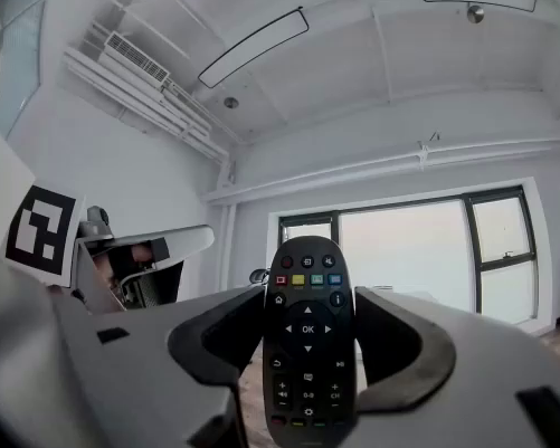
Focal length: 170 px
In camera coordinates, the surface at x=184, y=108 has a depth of 199 cm.
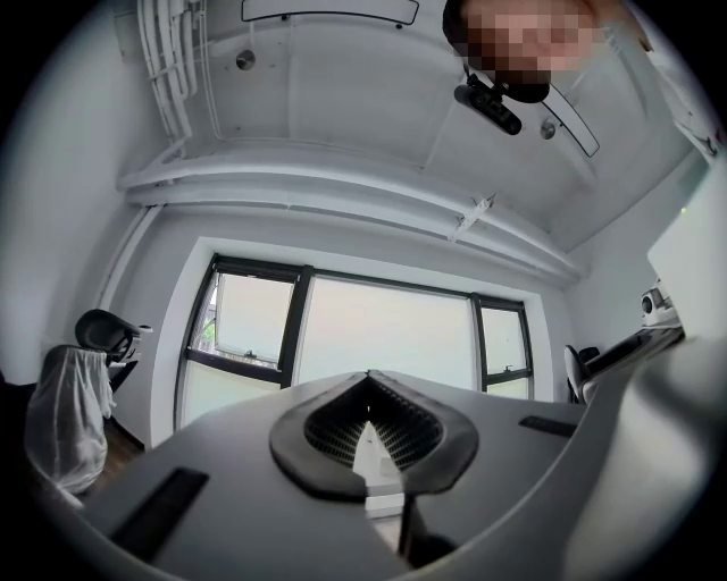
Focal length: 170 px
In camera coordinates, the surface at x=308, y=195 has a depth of 96 cm.
